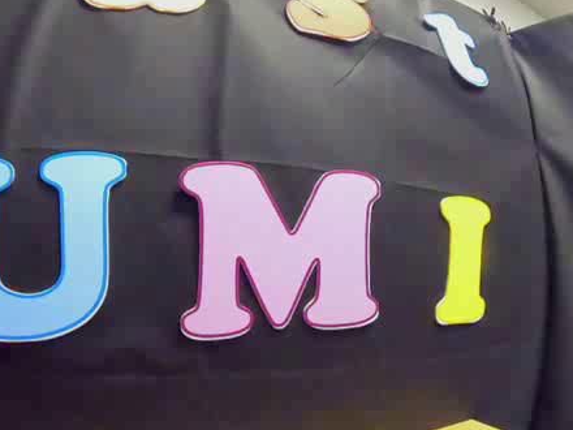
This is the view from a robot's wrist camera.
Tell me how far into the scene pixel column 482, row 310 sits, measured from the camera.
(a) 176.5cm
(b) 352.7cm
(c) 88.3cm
(c)
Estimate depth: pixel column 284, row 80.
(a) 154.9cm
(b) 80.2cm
(b)
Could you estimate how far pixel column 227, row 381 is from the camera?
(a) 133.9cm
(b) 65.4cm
(b)
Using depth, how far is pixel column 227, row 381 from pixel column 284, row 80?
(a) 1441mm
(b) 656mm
(b)
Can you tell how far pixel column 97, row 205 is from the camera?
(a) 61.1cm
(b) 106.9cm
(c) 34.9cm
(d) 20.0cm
(a)
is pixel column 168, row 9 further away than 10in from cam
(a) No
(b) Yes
(b)
